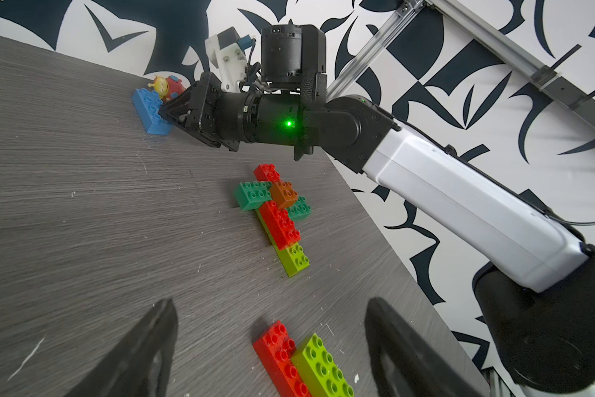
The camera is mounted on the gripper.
**If the blue brick seen at (x=146, y=99) and the lime lego brick seen at (x=331, y=390) traded places, would the blue brick seen at (x=146, y=99) then be on the right or left of the lime lego brick seen at (x=331, y=390) in the photo? Format: JSON**
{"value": "right"}

**For an observer way out past the blue brick seen at (x=146, y=99) and the lime lego brick seen at (x=331, y=390), facing the camera, which would be the background object, the lime lego brick seen at (x=331, y=390) or the blue brick seen at (x=146, y=99)? Format: JSON**
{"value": "the lime lego brick"}

**Which way, right or left in the image, would the blue brick seen at (x=146, y=99) be shoved if the lime lego brick seen at (x=331, y=390) were pushed straight into it? Format: JSON**
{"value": "left"}

**If the photo were flipped upside down, which of the lime lego brick seen at (x=331, y=390) or the blue brick seen at (x=146, y=99) would end up nearer the top edge? Format: JSON**
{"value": "the lime lego brick"}

